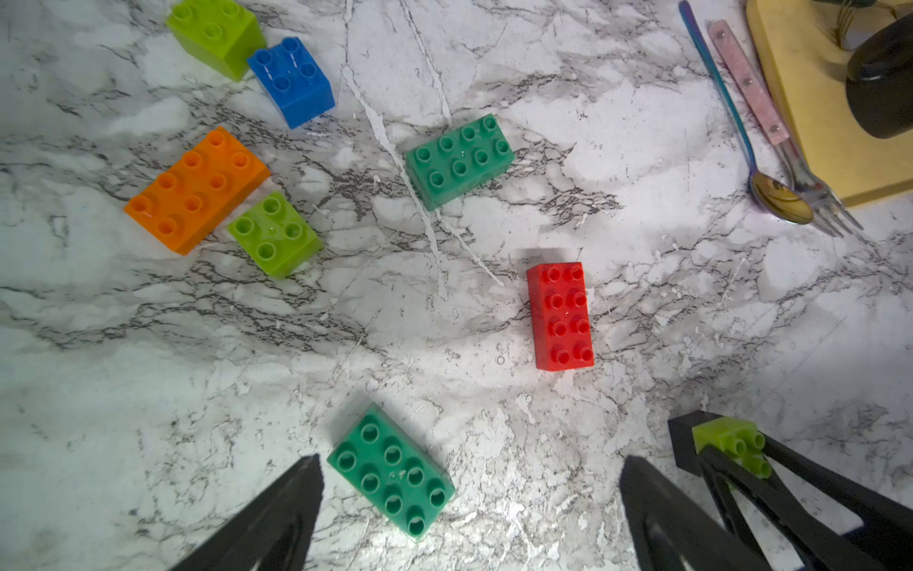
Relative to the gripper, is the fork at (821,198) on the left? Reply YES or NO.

NO

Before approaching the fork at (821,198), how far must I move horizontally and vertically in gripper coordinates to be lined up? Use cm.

right 31.6 centimeters / up 2.9 centimeters

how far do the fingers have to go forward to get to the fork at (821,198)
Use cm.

22.6 centimeters

